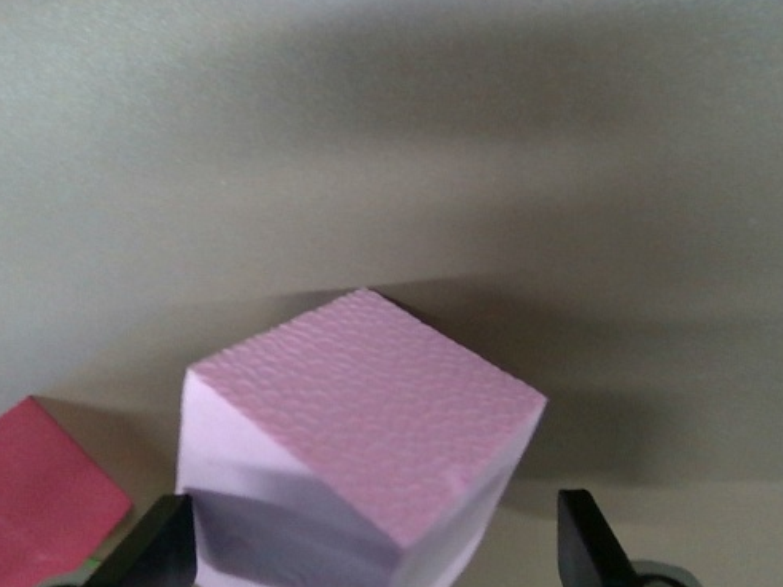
> relative position of the pink block at (353, 444) wrt fingertips in gripper coords
Use a full sentence.
Relative to the gripper's fingertips, the pink block at (353, 444) is positioned 0.003 m to the left, 0.030 m up and 0.035 m back.
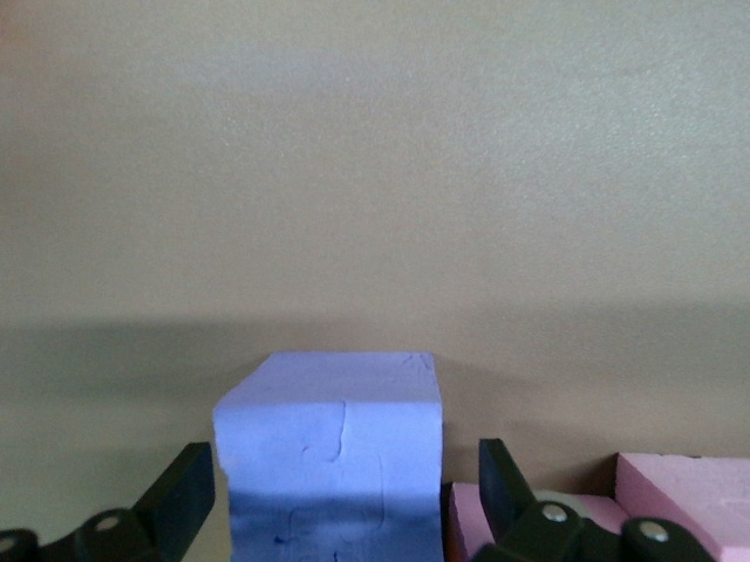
> relative position of the pink block at (701, 494) wrt fingertips in gripper coords
Use a full sentence.
Relative to the gripper's fingertips, the pink block at (701, 494) is positioned 0.116 m to the right, 0.007 m down and 0.020 m back.
